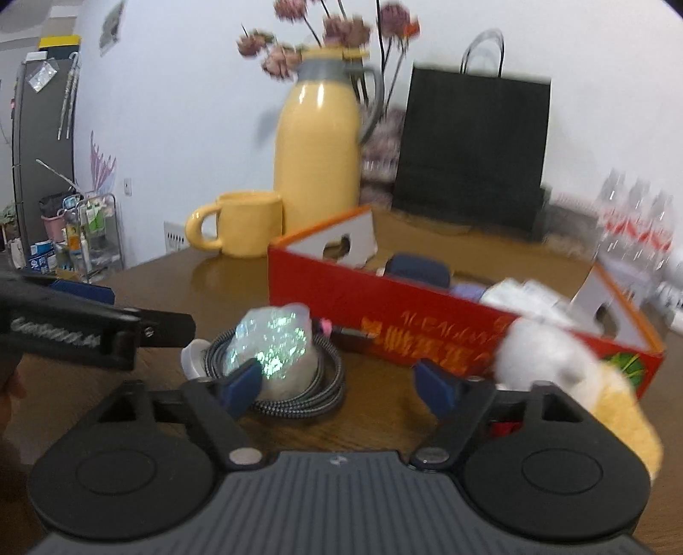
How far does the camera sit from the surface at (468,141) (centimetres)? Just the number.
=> 45.9
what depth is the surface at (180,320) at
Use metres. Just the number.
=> 0.146
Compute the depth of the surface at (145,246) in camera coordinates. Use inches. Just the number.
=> 51.2
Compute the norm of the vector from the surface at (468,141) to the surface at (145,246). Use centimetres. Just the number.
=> 141.6
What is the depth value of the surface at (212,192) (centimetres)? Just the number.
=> 95.0
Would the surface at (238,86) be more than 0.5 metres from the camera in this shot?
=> yes
